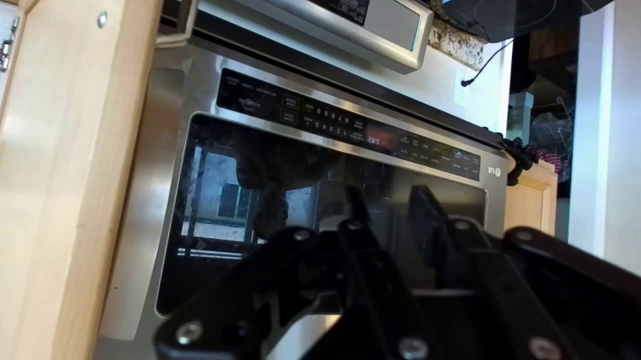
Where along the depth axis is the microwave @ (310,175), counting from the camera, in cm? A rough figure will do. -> 51 centimeters or so.
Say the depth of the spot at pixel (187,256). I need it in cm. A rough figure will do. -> Its depth is about 43 centimeters.
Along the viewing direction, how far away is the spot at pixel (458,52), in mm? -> The camera is 1315 millimeters from the spot at pixel (458,52).
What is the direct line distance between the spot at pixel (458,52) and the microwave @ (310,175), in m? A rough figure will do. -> Looks like 1.05 meters.
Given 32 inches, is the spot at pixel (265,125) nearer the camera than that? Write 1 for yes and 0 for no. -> 1
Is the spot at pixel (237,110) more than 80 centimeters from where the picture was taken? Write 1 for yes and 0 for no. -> 0
